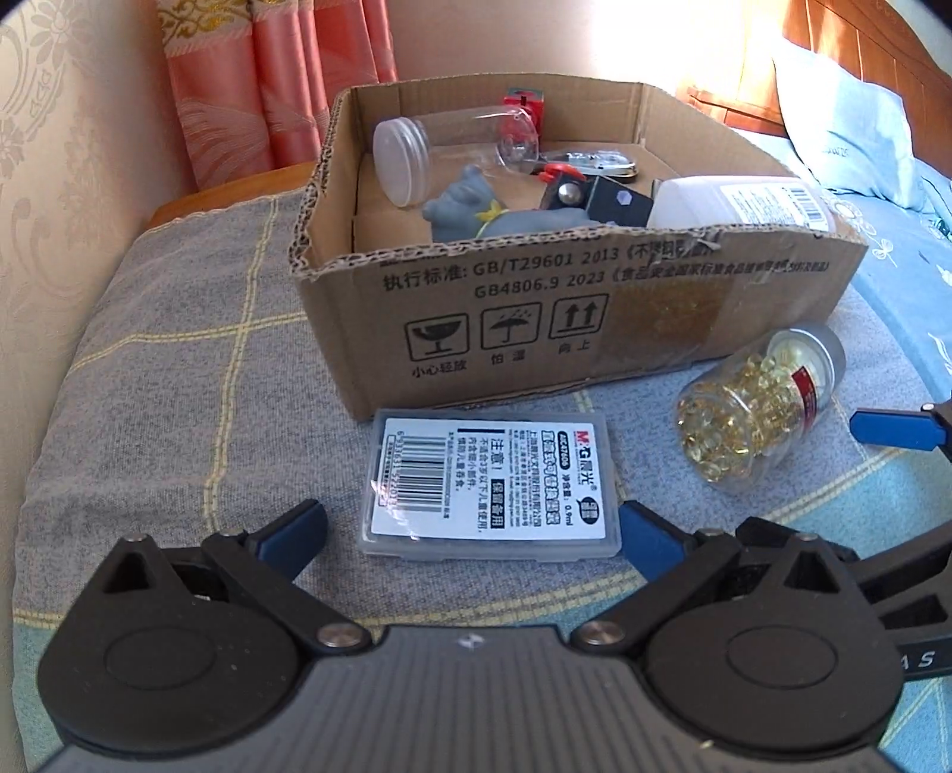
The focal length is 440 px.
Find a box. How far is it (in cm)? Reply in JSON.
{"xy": [536, 310], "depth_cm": 13.8}
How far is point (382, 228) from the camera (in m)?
0.22
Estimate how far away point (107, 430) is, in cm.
15.8
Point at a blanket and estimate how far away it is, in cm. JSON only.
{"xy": [179, 369], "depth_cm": 18.5}
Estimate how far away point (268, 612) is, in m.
0.06
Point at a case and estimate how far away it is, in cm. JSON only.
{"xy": [491, 485], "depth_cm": 14.7}
